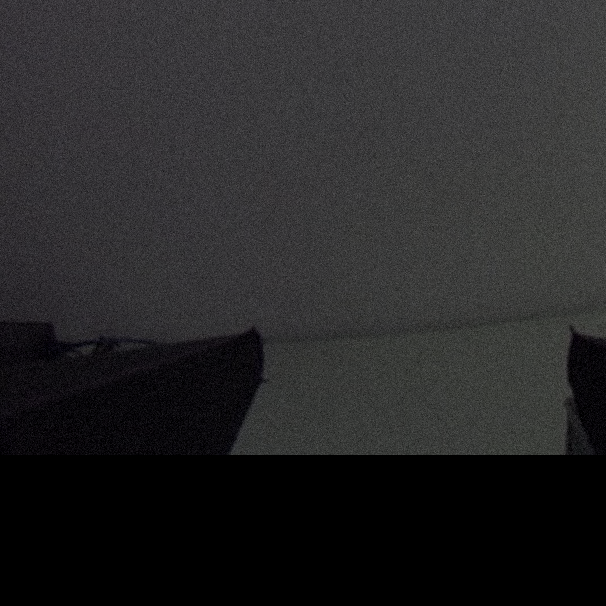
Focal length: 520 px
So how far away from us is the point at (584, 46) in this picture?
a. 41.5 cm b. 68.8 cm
b
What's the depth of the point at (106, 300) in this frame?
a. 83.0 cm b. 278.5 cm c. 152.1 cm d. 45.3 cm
a
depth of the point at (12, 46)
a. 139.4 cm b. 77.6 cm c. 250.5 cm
b
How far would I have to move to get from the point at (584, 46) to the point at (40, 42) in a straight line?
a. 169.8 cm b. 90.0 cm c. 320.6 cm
b
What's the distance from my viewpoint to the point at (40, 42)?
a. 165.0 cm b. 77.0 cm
b
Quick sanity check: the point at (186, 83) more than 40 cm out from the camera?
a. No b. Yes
b
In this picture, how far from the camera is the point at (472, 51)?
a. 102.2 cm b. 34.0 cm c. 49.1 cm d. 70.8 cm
d
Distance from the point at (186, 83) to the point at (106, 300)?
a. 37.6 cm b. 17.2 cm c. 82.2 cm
a
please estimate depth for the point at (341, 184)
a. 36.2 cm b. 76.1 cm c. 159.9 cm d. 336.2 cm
b
